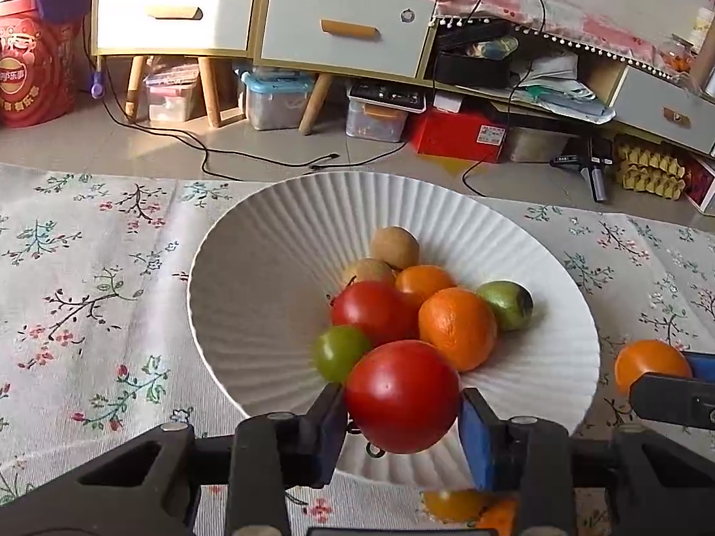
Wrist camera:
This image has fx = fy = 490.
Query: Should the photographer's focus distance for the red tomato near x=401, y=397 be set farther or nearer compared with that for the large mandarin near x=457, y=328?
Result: nearer
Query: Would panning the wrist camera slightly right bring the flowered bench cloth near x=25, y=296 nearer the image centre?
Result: no
